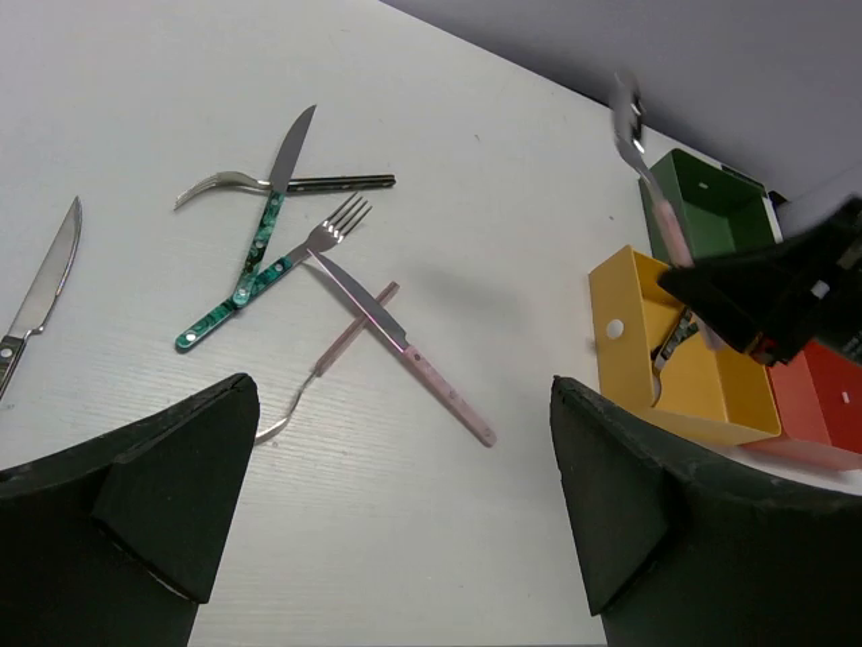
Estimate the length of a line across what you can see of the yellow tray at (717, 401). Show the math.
True size ≈ 24.0 cm
Edge pixels: (590, 283), (741, 442)
Size in pixels = √((741 − 590)² + (442 − 283)²) = 219 px
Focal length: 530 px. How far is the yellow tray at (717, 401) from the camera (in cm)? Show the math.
Depth = focal length × true size / size in pixels = 530 × 24.0 / 219 = 58.1 cm
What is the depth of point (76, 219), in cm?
39.9
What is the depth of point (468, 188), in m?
0.594
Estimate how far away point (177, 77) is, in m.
0.488
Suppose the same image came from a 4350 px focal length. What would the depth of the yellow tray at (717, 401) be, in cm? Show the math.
Depth = focal length × true size / size in pixels = 4350 × 24.0 / 219 = 476.7 cm
